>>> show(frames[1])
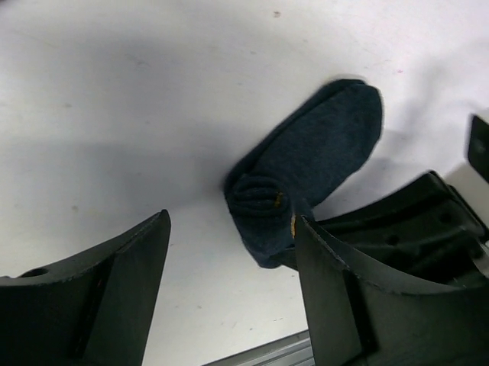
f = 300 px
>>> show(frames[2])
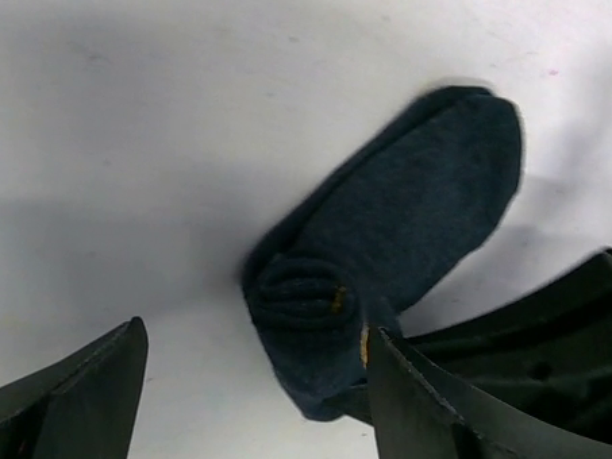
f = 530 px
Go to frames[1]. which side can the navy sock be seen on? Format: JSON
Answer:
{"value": "right"}
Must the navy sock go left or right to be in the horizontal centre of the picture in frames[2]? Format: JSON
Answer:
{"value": "left"}
